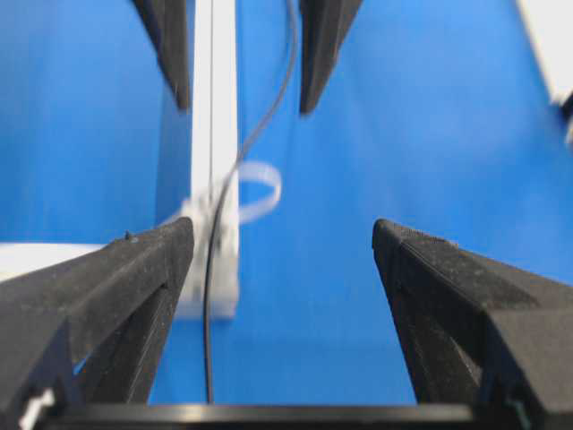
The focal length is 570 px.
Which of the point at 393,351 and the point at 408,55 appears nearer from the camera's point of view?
the point at 393,351

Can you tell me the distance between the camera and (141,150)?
1.304 feet

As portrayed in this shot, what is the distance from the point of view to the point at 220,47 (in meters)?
0.42

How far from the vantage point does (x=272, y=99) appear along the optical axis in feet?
1.44

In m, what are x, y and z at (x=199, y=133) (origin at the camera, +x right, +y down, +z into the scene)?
(-0.052, -0.052, 0.381)

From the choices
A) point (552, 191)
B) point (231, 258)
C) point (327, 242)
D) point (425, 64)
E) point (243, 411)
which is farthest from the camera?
point (425, 64)

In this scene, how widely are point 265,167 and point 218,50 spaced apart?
0.10 metres

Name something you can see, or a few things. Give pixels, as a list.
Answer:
- wire [208, 340]

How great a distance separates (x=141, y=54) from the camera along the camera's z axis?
0.44m

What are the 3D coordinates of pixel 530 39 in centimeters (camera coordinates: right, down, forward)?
(23.8, -16.1, 53.2)

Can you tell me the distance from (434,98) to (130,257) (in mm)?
407

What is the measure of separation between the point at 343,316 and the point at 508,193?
0.17m

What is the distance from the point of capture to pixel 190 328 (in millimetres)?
334

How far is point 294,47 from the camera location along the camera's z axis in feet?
1.55

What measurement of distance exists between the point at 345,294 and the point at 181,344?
10.7cm

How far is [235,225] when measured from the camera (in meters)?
0.34

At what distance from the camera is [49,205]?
0.36 metres

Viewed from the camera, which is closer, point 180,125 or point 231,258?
point 231,258
